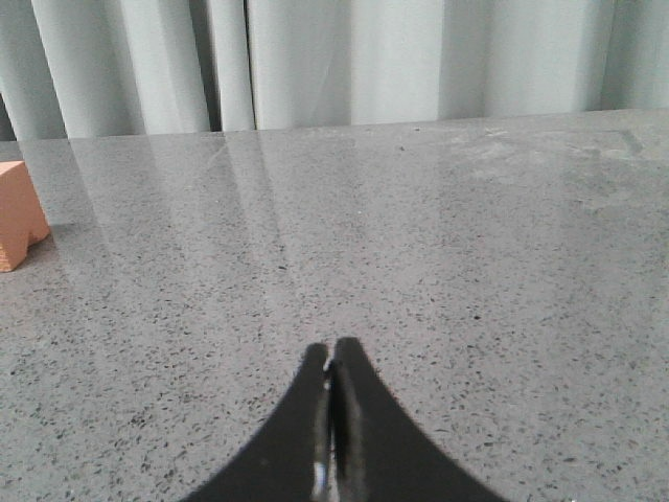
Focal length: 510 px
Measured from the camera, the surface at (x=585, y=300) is 27.5 centimeters away.
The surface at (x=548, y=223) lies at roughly 36.0 centimeters from the camera.
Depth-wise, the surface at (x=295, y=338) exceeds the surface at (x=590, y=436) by 6.7 centimeters.
